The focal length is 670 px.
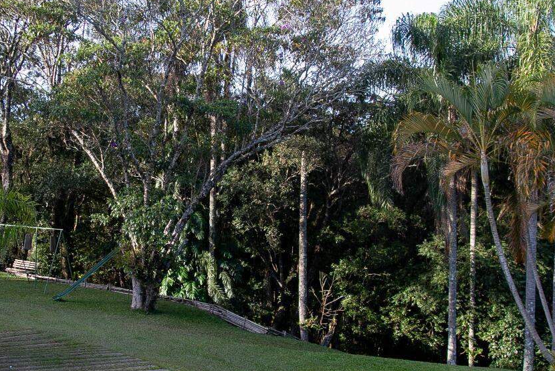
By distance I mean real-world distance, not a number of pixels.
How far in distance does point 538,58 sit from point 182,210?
8.15m

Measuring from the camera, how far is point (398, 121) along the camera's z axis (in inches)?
680

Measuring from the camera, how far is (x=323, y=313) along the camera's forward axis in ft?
67.1

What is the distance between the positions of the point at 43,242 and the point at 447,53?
44.4 feet

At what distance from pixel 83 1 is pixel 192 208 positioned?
540 centimetres

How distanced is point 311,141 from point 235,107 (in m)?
3.49

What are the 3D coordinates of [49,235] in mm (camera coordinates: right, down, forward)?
(-7432, 1638, 21196)

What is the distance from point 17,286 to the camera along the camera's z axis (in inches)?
670

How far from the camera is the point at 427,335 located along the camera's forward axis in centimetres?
1979

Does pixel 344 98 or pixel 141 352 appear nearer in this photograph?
pixel 141 352

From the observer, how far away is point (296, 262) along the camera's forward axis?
74.4ft

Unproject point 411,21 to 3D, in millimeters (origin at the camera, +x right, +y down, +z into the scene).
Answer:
(3275, -4096, 17368)

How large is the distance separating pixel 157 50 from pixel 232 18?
1.88m

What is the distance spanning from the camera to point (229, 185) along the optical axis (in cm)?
1914

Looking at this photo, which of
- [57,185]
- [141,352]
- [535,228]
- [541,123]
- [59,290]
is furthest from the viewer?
[57,185]

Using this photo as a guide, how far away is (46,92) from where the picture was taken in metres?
17.7

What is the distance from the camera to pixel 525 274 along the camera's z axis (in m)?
17.1

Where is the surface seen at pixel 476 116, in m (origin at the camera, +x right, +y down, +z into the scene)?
(3.27, -1.16, 11.86)

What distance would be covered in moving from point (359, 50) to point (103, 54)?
615cm

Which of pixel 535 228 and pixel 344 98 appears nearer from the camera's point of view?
pixel 535 228

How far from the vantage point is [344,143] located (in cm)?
2036

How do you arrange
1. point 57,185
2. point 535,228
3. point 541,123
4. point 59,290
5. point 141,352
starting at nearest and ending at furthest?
point 141,352 < point 541,123 < point 535,228 < point 59,290 < point 57,185

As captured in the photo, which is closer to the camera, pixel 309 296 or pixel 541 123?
pixel 541 123
